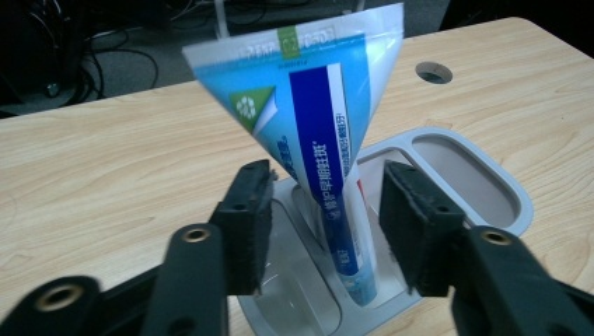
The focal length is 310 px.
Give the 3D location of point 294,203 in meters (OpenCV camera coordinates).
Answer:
(-0.001, 0.017, 0.148)

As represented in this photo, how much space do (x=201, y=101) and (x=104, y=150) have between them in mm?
112

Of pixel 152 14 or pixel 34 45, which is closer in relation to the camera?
pixel 34 45

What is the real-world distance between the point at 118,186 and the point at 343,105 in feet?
0.891

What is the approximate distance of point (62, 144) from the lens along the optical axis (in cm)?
30.5

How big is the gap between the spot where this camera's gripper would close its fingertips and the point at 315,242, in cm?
3.5

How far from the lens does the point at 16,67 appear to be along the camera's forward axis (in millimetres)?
1080

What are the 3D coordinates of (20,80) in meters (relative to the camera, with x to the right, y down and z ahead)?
(-1.017, -0.323, 1.109)

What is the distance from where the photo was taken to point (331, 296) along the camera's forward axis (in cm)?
12.5

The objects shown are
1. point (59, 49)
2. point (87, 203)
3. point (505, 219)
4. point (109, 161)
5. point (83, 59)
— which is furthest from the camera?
point (83, 59)

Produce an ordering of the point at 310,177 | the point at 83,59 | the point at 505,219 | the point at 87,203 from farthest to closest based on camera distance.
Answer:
the point at 83,59 > the point at 87,203 > the point at 505,219 > the point at 310,177

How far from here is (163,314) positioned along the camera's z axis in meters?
0.048

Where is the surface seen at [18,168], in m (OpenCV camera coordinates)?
(-0.263, 0.000, 0.285)

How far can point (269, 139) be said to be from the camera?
7.6 cm

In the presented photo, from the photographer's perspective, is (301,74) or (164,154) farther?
(164,154)

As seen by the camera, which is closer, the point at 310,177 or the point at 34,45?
the point at 310,177

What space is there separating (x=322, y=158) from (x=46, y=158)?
0.331m

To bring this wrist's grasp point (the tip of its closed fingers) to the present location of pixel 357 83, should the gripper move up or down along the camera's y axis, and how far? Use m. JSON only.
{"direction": "up", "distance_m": 0.029}

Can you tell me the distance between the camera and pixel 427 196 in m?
0.079

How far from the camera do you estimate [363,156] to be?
0.171 metres

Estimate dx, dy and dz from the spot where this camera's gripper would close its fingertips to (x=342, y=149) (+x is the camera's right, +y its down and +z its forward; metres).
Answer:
(0.002, -0.012, -0.037)

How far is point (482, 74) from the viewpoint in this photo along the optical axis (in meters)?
0.408

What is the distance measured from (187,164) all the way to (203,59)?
226 mm

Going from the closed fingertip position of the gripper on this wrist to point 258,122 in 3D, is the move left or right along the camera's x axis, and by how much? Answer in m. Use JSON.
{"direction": "left", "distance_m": 0.020}

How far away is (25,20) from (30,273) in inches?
48.27

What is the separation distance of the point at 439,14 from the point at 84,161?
84.59 inches

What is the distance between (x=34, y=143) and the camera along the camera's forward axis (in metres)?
0.304
